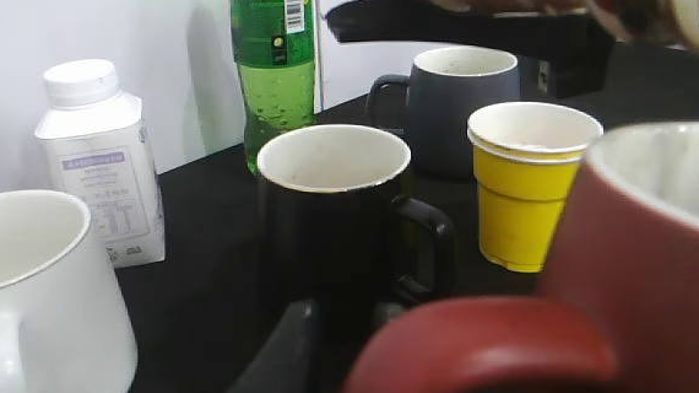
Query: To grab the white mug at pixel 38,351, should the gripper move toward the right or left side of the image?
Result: Left
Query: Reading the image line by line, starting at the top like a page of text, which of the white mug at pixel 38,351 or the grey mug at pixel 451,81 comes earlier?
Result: The grey mug
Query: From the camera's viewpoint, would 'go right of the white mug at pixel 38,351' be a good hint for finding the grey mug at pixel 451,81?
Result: Yes
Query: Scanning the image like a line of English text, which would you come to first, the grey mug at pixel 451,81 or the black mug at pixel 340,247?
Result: The black mug
